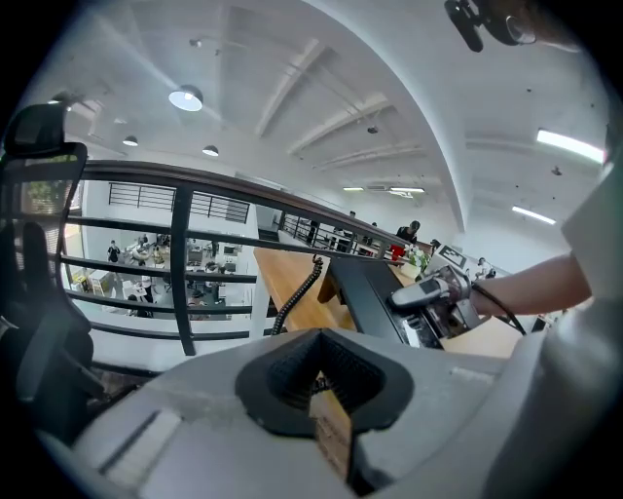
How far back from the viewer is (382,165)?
13.936 feet

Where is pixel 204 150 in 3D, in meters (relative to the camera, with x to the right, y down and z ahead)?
(-3.483, -3.267, 3.524)

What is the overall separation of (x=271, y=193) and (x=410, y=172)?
17.441 ft

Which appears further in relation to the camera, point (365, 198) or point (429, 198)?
point (365, 198)

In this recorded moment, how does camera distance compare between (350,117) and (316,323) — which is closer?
(316,323)

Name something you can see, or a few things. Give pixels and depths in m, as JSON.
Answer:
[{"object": "tilted phone", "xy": [375, 291], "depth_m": 0.218}]

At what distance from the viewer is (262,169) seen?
5.60 meters

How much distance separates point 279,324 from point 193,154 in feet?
22.74

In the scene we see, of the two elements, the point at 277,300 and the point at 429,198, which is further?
the point at 429,198

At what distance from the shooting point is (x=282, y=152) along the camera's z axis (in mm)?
5549

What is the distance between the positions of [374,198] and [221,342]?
6693 millimetres

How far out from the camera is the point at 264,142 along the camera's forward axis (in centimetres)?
498.6

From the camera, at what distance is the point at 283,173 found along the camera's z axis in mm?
6126

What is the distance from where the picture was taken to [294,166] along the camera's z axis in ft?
20.06

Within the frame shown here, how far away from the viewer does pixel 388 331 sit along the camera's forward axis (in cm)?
17.0

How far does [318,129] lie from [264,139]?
2.62 metres

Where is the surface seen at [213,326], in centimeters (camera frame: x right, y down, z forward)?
(-70.0, 51.7, 85.3)

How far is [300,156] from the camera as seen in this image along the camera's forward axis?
221.28 inches
